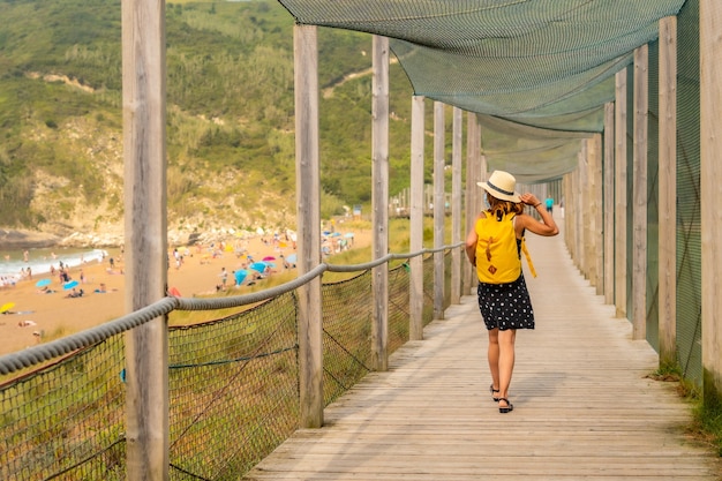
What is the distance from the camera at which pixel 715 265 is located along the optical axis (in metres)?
5.09

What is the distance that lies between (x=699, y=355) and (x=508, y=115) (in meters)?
5.92

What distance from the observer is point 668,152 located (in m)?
6.76

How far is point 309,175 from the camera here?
18.2ft

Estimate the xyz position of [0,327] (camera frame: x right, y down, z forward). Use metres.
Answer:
(-11.36, 2.73, 31.16)

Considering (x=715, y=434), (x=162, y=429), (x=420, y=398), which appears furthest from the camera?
(x=420, y=398)

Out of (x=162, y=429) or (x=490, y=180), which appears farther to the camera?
(x=490, y=180)

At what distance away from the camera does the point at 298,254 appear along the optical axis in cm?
556

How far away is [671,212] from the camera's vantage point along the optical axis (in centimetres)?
671

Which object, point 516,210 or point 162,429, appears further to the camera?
point 516,210

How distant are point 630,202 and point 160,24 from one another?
7.76m

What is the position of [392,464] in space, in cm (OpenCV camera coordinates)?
(15, 105, 465)

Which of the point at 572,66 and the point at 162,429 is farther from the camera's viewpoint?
the point at 572,66

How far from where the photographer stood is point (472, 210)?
16.5 meters

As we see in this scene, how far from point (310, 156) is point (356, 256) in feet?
123

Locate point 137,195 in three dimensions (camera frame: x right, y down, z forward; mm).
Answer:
(-711, -143, 3150)

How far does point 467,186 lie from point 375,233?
8.75 metres

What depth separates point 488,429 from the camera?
543 centimetres

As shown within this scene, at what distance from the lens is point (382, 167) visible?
25.7 ft

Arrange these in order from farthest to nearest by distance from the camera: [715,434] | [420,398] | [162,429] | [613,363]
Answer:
1. [613,363]
2. [420,398]
3. [715,434]
4. [162,429]

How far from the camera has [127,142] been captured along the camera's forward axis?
10.3ft

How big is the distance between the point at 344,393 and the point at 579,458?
2.26 meters

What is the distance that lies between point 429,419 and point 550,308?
810 centimetres
